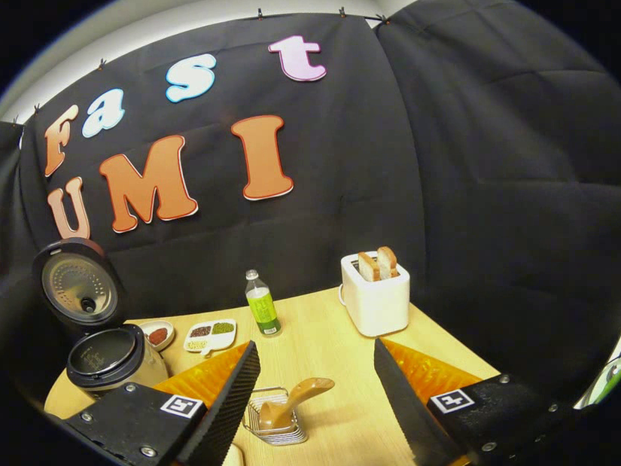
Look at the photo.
Can you tell how far point (435, 349) is from the camera? No need to be exact.
16 in
Can you tell how far point (271, 306) is from the camera? No need to be exact.
24 in
Can you tell how far point (181, 142) is from the camera? No need to be exact.
27 in
Can you tell how far point (418, 283) is from the camera? No need to be exact.
38 in
